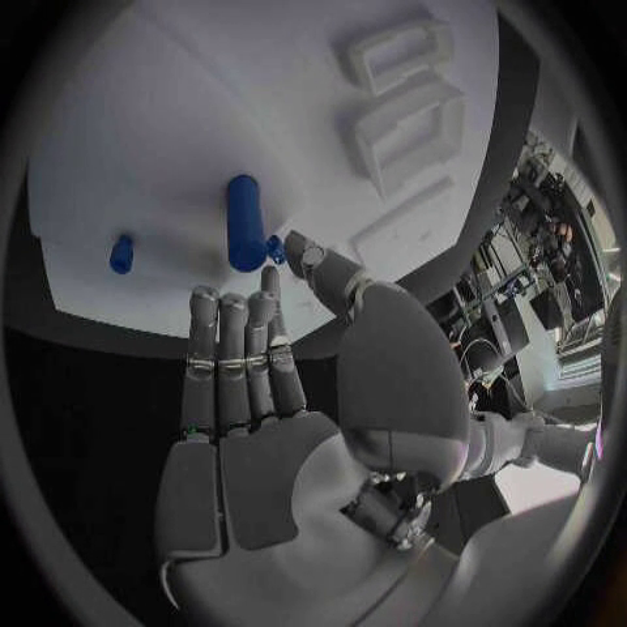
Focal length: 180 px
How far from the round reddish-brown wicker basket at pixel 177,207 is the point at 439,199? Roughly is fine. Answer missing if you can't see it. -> missing
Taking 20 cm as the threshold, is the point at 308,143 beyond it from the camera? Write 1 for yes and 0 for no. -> 0
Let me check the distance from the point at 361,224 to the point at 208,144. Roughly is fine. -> Somewhere around 13 cm.
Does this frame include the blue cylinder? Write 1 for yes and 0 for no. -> 1
